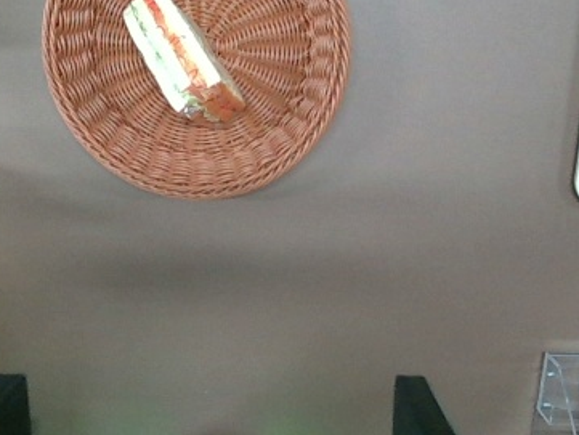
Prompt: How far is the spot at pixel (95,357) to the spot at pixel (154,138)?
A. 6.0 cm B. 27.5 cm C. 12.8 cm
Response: B

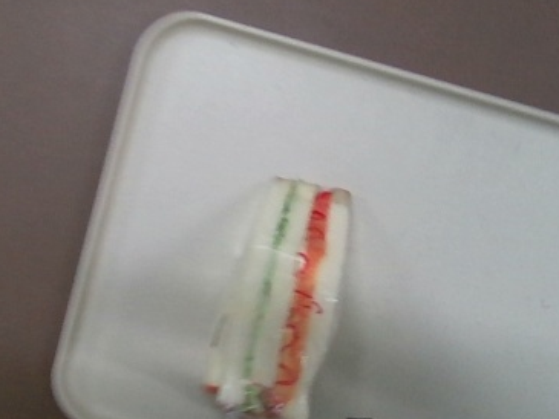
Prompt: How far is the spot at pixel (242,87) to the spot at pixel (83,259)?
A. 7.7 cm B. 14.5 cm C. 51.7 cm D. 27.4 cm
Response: B

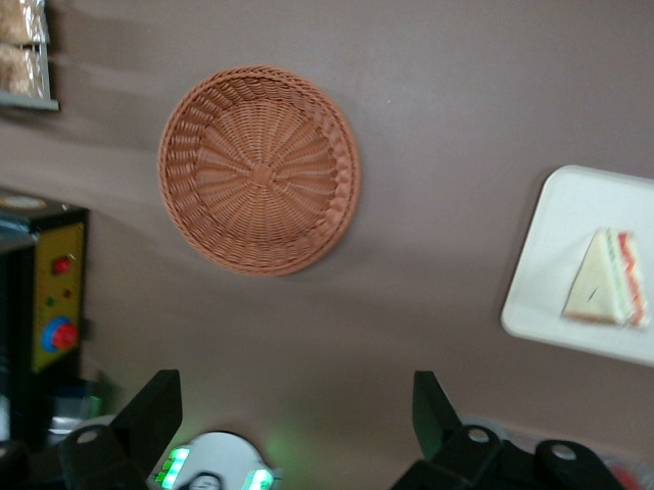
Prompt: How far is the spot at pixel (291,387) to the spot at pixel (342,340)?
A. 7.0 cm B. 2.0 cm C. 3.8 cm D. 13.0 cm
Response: D

